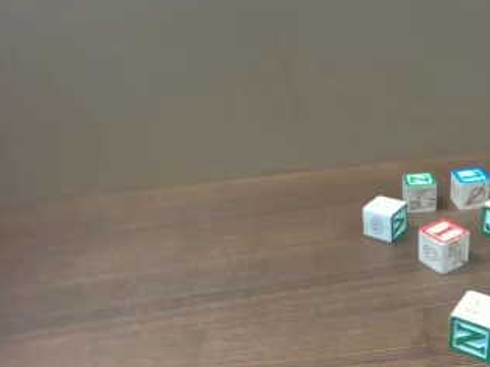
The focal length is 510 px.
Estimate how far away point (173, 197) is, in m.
0.608
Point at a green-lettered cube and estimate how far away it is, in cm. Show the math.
Position in the image: (479, 324)
Opposite edges: (468, 355), (488, 295)
Size in pixels = sqrt((488 - 468)**2 + (355 - 295)**2) = 63 px
True size ~ 4.1 cm
Distance = focal length * true size / size in pixels = 510 * 4.1 / 63 = 33.2 cm
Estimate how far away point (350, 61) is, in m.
0.569
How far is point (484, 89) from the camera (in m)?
0.589
